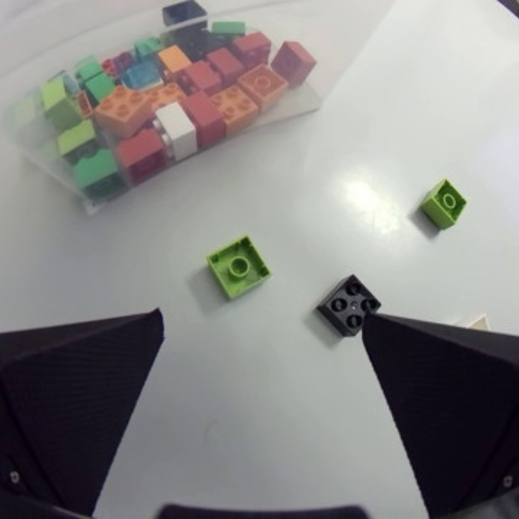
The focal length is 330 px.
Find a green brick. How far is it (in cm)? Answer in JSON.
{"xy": [238, 267], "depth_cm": 22.1}
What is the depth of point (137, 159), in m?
0.210
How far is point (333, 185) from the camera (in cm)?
26.2
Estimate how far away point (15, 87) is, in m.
0.201
